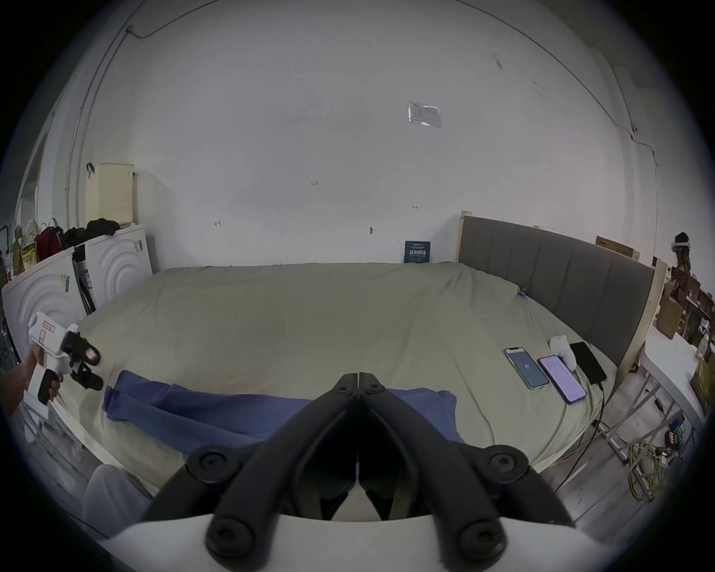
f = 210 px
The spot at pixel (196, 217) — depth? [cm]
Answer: 110.6 cm
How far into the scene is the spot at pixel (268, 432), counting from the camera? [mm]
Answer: 233 mm
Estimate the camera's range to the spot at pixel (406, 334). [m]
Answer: 0.541 m
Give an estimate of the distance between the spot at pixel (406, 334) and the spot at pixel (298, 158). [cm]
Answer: 114.1 cm
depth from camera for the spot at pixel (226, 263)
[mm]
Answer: 1240 mm
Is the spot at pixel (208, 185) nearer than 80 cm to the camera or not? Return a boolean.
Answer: False
